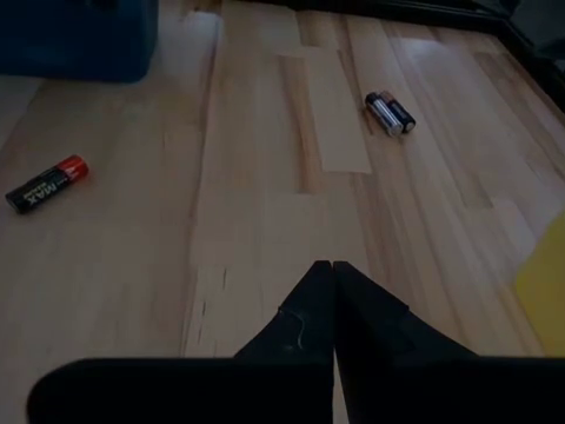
Comparing how far the spot at pixel (33, 360) and the spot at pixel (246, 278) are from the camera, the nearer is the spot at pixel (33, 360).
Comparing how far the spot at pixel (304, 230) and the spot at pixel (220, 124) are from the camera, the nearer is the spot at pixel (304, 230).
Comparing how far the spot at pixel (254, 150) and the spot at pixel (397, 86) are from the camera, the nearer is the spot at pixel (254, 150).
